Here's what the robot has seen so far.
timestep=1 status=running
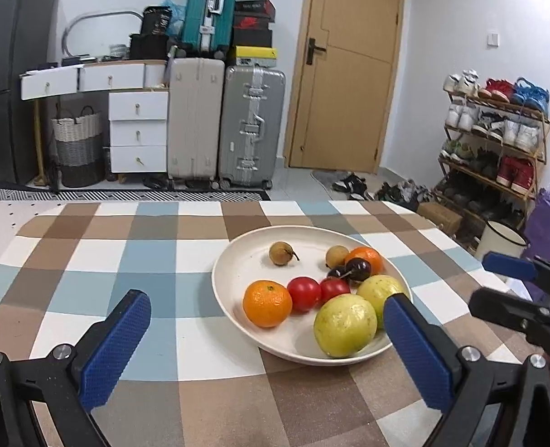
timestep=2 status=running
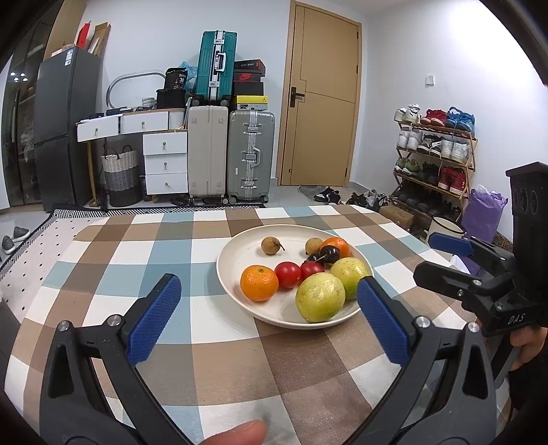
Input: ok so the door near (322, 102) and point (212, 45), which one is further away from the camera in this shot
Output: the door near (322, 102)
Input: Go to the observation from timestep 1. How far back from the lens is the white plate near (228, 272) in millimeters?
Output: 331mm
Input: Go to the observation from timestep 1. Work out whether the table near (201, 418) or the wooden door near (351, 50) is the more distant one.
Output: the wooden door
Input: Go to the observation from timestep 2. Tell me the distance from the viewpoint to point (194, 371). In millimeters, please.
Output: 162mm
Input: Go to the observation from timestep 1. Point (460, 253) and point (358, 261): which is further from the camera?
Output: point (460, 253)
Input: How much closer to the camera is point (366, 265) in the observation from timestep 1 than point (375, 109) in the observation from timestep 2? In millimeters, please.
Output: 1899mm
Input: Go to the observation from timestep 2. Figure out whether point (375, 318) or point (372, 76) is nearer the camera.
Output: point (375, 318)
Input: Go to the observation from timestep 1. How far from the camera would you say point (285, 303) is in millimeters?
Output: 264mm
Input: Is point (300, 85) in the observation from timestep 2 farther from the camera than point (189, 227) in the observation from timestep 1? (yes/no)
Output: yes
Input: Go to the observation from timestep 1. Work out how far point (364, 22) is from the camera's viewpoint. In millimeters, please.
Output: 2032mm
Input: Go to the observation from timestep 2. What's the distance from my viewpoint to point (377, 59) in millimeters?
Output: 1969mm
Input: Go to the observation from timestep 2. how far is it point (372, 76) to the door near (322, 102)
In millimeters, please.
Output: 914mm
